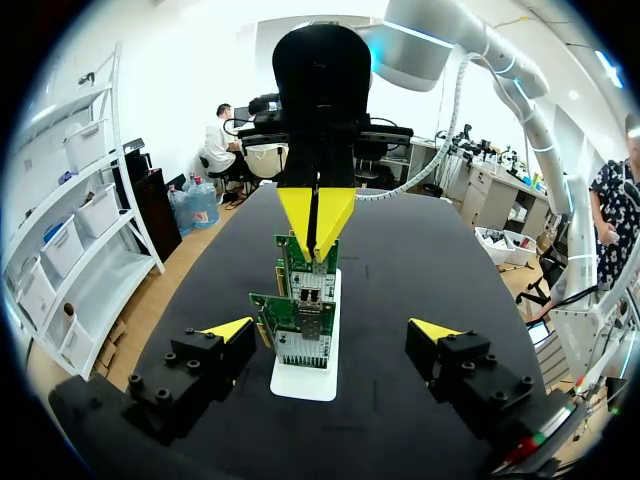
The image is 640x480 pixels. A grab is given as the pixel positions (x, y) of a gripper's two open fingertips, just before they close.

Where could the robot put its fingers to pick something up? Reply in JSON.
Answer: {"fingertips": [[240, 319], [348, 316]]}

